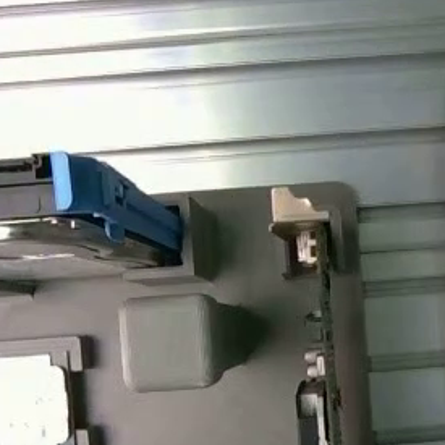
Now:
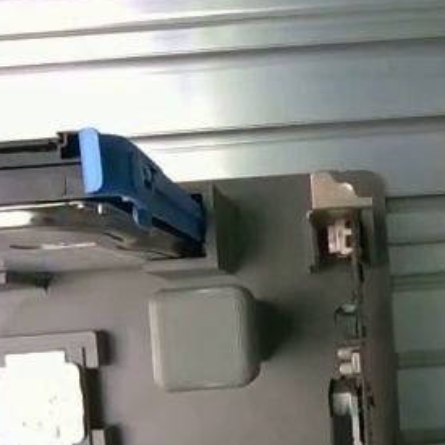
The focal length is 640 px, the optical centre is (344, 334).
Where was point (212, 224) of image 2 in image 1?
[189, 234]
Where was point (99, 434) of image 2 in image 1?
[83, 434]
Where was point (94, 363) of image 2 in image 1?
[78, 366]
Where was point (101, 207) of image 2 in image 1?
[73, 223]
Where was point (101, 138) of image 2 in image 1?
[71, 159]
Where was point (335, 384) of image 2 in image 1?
[305, 386]
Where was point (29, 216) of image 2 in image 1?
[8, 230]
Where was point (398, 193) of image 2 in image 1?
[371, 203]
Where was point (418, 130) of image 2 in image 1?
[388, 143]
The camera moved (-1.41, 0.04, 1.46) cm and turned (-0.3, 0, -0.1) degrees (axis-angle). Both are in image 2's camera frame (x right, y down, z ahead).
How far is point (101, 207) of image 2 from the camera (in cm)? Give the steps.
In image 1: (73, 223)
Lens distortion: small
With the camera's turn undone = (73, 223) rotated by (0.3, 0, 0.1) degrees = (73, 219)
Shift in x = 73 - 101 = -28 px
Pixels from centre = 73 - 344 = -271 px
Depth = (focal length × move right - pixels from centre × move ahead) / shift = (640 × (-1.41) - (-271) × 1.46) / (-28) = (-902.4 - (-395.66)) / (-28) = -506.74 / (-28) = 18.1 cm
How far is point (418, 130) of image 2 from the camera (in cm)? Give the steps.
In image 1: (388, 143)
Lens distortion: small
With the camera's turn undone = (388, 143) rotated by (0.3, 0, 0.1) degrees = (388, 139)
Shift in x = 388 - 418 = -30 px
Pixels from centre = 388 - 344 = 44 px
Depth = (focal length × move right - pixels from centre × move ahead) / shift = (640 × (-1.41) - 44 × 1.46) / (-30) = (-902.4 - 64.24) / (-30) = -966.64 / (-30) = 32.2 cm
